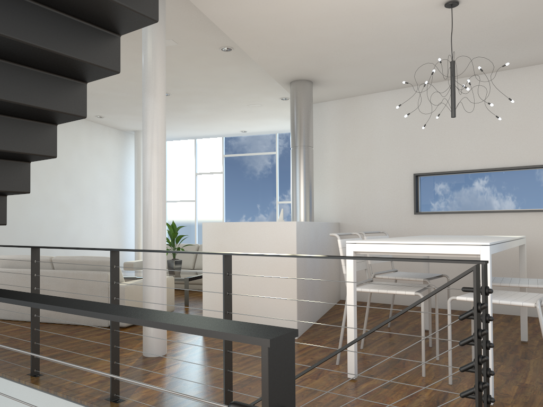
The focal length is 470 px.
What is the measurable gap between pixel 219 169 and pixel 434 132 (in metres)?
4.61

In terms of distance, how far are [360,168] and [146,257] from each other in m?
2.81

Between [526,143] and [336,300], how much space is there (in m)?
2.32

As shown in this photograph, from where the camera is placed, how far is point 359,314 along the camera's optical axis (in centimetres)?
427

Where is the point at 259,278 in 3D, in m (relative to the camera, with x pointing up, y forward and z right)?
(-0.46, 3.47, -0.09)

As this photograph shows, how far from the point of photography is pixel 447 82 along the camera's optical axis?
453 centimetres

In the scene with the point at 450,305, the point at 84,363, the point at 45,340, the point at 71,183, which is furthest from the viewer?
the point at 71,183

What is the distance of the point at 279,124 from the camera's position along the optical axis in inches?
291

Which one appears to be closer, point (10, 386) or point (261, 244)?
point (10, 386)

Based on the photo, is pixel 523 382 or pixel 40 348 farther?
pixel 40 348

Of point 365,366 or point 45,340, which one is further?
point 45,340

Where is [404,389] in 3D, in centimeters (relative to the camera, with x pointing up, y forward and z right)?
(-86, 232, 66)

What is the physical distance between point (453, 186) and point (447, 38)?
5.08 feet

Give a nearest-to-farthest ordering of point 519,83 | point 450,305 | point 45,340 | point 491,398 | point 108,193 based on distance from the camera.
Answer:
point 491,398, point 450,305, point 45,340, point 519,83, point 108,193

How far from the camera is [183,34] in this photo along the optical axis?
3887 millimetres

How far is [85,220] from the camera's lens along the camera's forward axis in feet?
22.7

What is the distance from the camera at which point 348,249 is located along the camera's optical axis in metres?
2.48

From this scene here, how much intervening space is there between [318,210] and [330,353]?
2.50 meters

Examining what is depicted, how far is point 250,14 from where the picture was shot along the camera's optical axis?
308cm

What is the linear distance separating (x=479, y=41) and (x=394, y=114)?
132cm

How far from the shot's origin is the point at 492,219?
4.29m

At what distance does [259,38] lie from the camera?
348 cm

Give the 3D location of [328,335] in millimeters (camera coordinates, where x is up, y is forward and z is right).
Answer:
(-883, 3476, 421)
